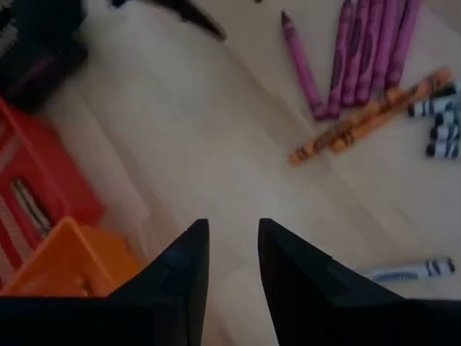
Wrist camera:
- camera frame: the location of the magenta crayon at [401, 35] relative to the red basket at [7, 149], as left/right, up/down, forward/back distances? Answer in inches. Round it.
- Right by 13 inches; up by 3 inches; back by 5 inches
- What horizontal direction, left or right, takes the orange basket at [80, 265] to the magenta crayon at [401, 35] in this picture?
- Right
- What is the depth of the orange basket at [80, 265] relative to the grey-white crayon at [438, 267], as seen from the camera: closer or farther?
- Farther
- For reaching the orange basket at [80, 265], does the red basket at [7, 149] go up or down in the picture?
- Down
